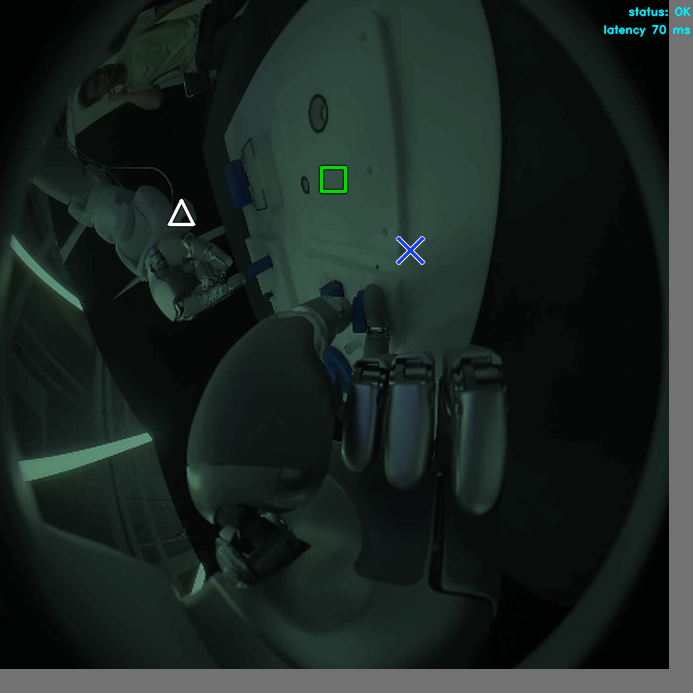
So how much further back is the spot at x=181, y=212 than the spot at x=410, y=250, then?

About 10.5 cm.

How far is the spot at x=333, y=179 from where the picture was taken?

The camera is 11.3 cm from the spot at x=333, y=179.

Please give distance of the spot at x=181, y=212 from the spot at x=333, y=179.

Close to 27.1 cm.

